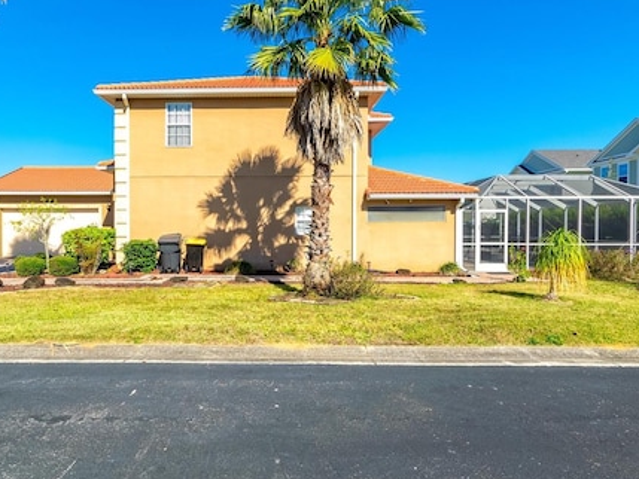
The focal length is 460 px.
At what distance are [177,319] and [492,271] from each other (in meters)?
12.4

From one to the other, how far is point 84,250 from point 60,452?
12092mm

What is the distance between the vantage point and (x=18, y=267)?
13.2m

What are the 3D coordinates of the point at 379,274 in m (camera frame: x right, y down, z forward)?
(1.89, 1.14, 15.64)

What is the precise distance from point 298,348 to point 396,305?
3.80 metres

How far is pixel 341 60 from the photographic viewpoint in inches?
399

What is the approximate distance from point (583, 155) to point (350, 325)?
126 ft

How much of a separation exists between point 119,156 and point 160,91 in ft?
8.63

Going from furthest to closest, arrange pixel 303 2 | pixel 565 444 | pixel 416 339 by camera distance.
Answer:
pixel 303 2
pixel 416 339
pixel 565 444

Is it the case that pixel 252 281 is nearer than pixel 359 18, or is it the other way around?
pixel 359 18

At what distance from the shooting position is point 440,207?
16.6 m

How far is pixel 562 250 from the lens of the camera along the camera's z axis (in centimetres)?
1103

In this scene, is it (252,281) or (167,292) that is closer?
(167,292)

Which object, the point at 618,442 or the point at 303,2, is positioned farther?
the point at 303,2

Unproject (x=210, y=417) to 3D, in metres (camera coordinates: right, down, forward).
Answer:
(-1.02, 1.65, 4.24)

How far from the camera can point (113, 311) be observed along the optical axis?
8653mm

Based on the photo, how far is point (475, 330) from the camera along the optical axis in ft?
25.4

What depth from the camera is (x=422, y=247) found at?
16519 millimetres

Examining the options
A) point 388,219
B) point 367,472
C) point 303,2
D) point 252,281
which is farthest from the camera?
point 388,219

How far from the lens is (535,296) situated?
11631 mm

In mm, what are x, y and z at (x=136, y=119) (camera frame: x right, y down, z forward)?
(-6318, -4135, 15234)

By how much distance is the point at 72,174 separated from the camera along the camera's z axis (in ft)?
65.5

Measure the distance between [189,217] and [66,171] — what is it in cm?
911
